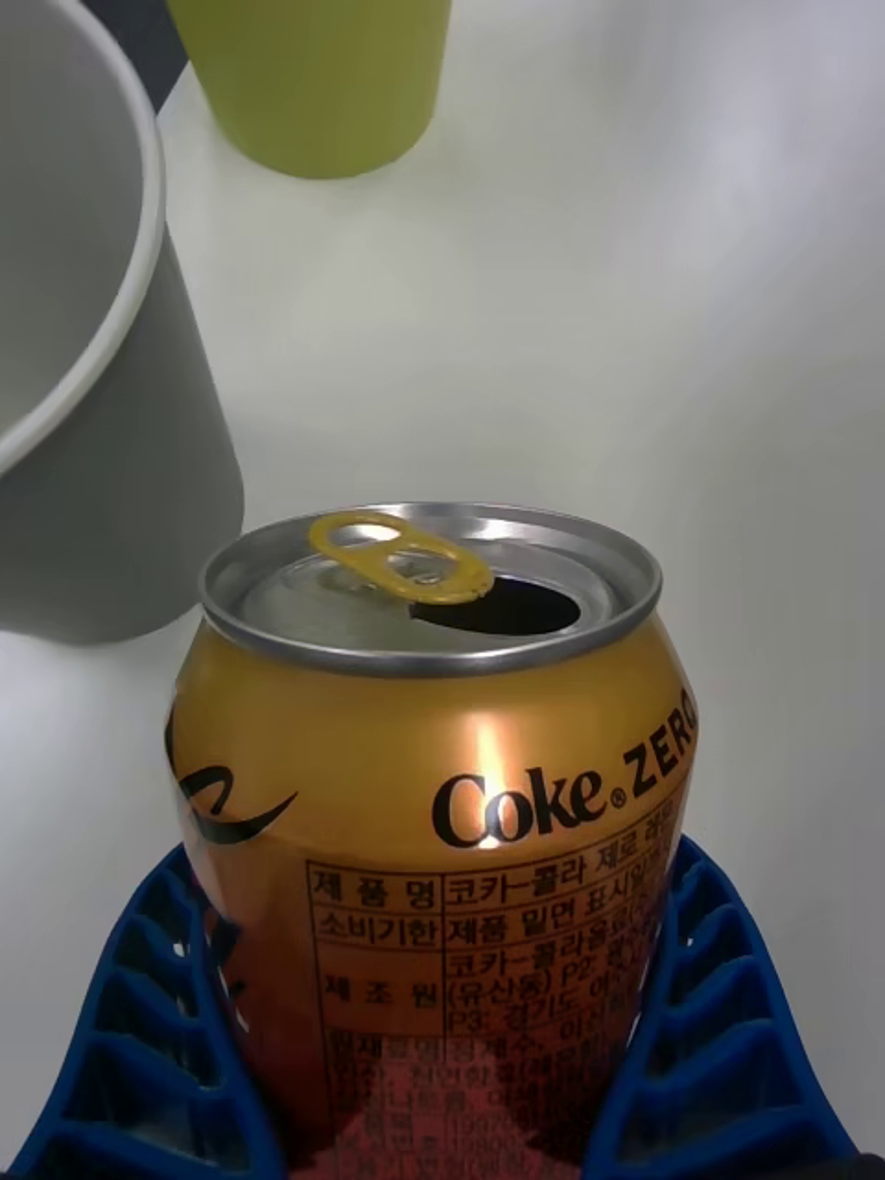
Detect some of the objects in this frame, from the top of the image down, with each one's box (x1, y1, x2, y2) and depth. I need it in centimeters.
1. gray cup: [0, 0, 243, 642]; 23.5 cm
2. yellow-green cup: [168, 0, 452, 177]; 41.0 cm

